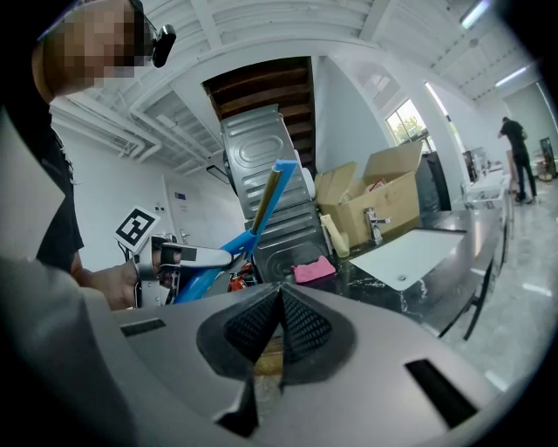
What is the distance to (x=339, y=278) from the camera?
394mm

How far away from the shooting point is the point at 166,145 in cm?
138.3

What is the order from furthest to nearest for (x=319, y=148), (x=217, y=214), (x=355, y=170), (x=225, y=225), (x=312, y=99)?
(x=225, y=225)
(x=217, y=214)
(x=319, y=148)
(x=312, y=99)
(x=355, y=170)

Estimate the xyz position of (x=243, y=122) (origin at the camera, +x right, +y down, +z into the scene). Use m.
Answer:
(-0.278, -0.742, 0.842)

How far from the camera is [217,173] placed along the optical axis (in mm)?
2751

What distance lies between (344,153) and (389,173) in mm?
839

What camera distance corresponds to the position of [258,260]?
0.87 m

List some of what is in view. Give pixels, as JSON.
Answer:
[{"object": "squeegee", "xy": [261, 209]}]

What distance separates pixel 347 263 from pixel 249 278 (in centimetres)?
102.7

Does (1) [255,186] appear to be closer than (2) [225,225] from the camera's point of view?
Yes

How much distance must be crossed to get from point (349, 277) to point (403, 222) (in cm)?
57.5

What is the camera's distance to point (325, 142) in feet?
5.82

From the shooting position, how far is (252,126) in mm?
845

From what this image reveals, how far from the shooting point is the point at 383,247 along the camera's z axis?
489 millimetres

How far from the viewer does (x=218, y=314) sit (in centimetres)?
6.1

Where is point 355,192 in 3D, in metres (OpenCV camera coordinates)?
(0.666, -0.253, 1.069)

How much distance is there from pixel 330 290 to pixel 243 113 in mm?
1226

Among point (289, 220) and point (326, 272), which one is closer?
point (326, 272)
